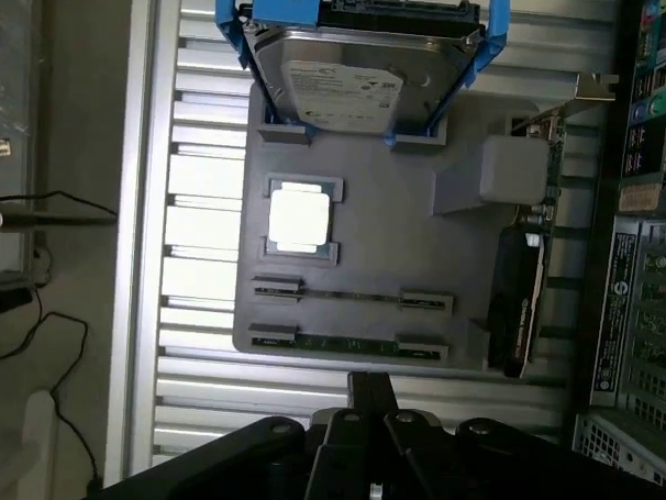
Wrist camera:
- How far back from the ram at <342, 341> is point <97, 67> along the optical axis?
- 81.6 centimeters
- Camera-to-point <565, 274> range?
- 33.2 centimeters
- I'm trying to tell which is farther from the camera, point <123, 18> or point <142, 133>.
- Point <123, 18>
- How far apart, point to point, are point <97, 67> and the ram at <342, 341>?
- 116.9 centimeters
